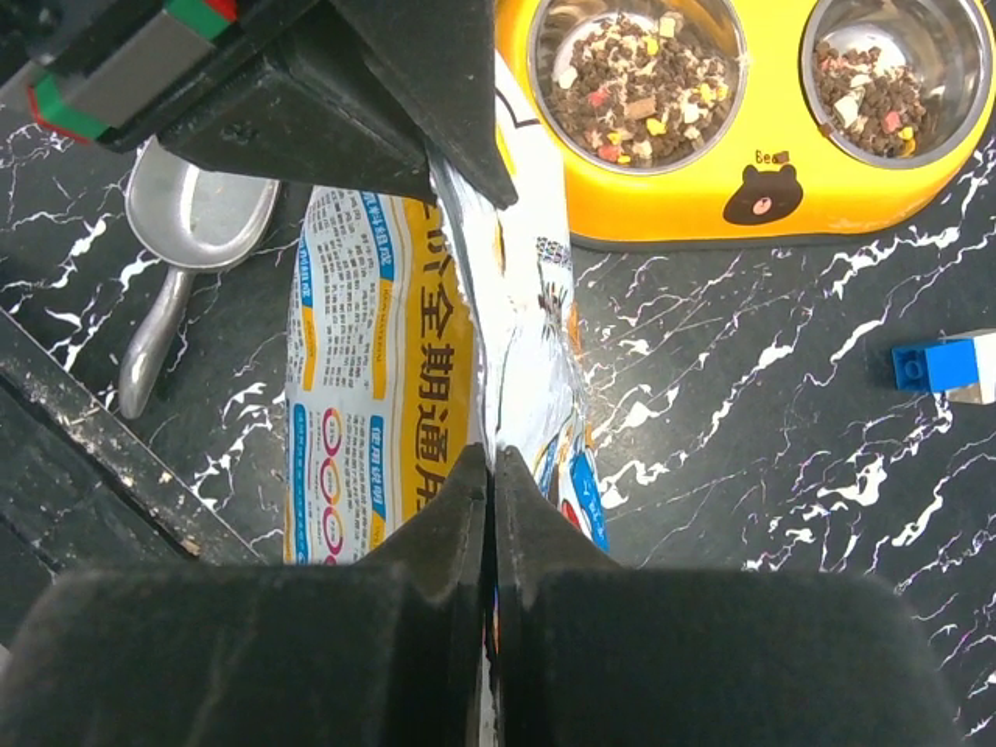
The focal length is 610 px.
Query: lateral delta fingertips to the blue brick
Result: 307 millimetres right
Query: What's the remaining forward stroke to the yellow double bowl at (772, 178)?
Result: 267 millimetres
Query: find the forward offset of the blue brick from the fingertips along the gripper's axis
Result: 200 millimetres
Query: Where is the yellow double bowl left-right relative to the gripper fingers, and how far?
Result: 176 millimetres right
